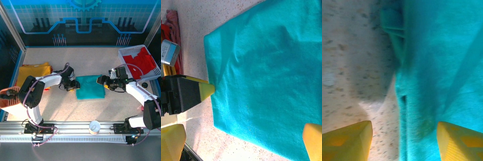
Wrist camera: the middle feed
To be aimed dead at the flat cloth located at [275, 66], I should move in my camera view up.
Seen from the camera, the flat cloth located at [275, 66] lies at a depth of 155mm.
In the left-right direction, the flat cloth located at [275, 66] is displaced from the claw by 38mm to the right.
